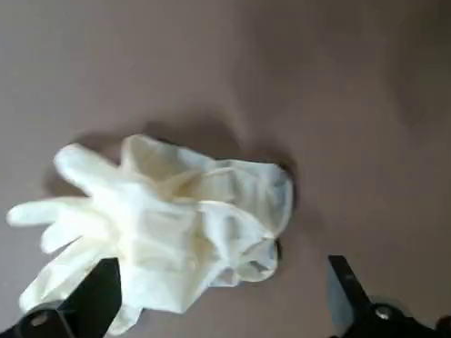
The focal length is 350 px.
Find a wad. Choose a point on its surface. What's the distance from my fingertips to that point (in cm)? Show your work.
Where the fingertips would meet: at (226, 260), depth ≈ 15.6 cm
Wad: at (164, 227), depth ≈ 19.0 cm
Forward = object depth - fingertip depth = 19.0 - 15.6 = 3.4 cm
Right of the fingertips ≈ -3.6 cm
Down from the fingertips ≈ -0.6 cm
Distance = √(forward² + right² + down²) = √(3.4² + (-3.6)² + (-0.6)²) = 5.0 cm
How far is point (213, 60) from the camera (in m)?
0.208
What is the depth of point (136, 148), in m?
0.210
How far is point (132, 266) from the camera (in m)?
0.193
